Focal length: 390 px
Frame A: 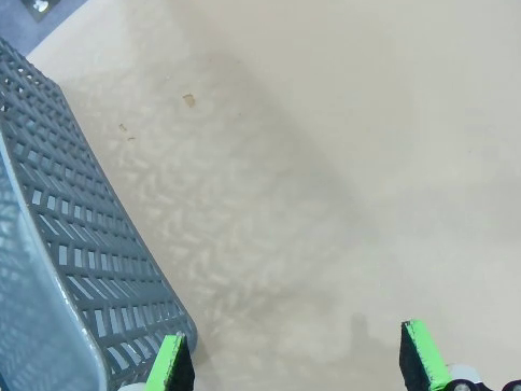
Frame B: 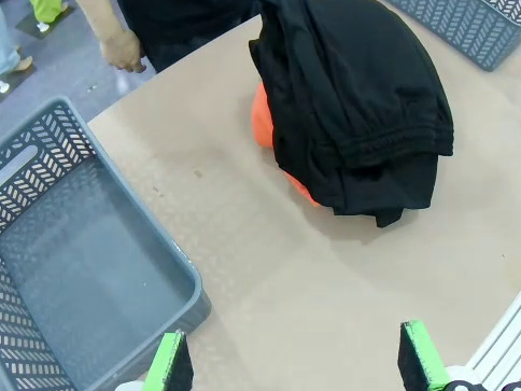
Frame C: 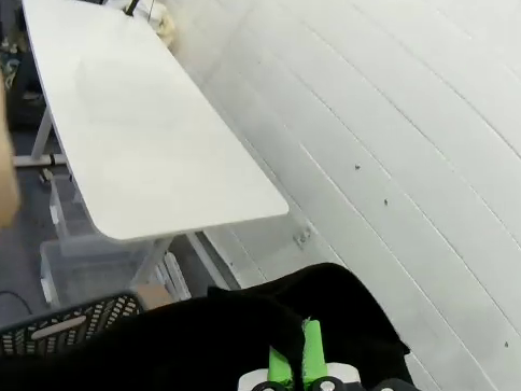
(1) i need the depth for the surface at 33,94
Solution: 183.8 centimeters
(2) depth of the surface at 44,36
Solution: 98.5 centimeters
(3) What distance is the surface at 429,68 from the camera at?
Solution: 124.4 centimeters
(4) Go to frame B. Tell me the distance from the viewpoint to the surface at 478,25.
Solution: 51.6 centimeters
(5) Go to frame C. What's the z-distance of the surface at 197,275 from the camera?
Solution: 192.3 centimeters
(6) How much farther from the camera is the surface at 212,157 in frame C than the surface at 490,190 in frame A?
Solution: 84.0 centimeters
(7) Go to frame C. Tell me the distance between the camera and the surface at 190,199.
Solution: 89.2 centimeters
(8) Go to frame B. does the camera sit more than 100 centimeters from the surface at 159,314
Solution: no
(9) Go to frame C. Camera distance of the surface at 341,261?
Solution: 154.7 centimeters
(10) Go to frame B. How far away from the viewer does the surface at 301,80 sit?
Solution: 35.8 centimeters
